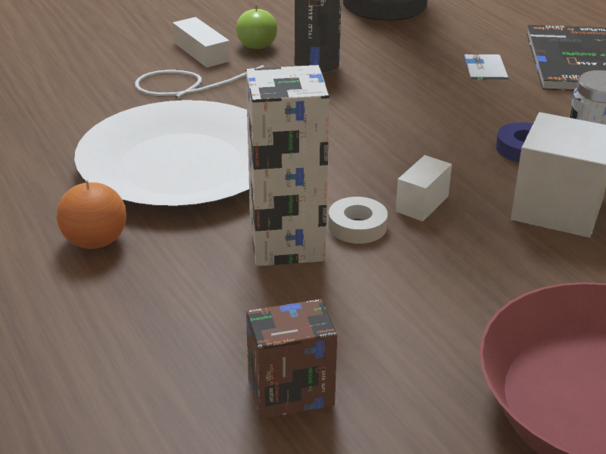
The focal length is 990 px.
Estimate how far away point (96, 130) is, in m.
1.247
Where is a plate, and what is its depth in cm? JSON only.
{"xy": [169, 153], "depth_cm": 123.8}
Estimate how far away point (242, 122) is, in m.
1.278
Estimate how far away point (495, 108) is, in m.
1.351
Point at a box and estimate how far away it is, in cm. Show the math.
Pixel: (291, 358)
Edge pixels: (284, 305), (301, 410)
Size in pixels = sqrt((301 - 284)^2 + (410 - 305)^2) = 106 px
Real size: about 9.6 cm
Depth = focal length * real size / size in pixels = 990 * 9.6 / 106 = 89.7 cm
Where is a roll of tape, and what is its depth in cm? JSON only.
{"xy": [354, 228], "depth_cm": 107.9}
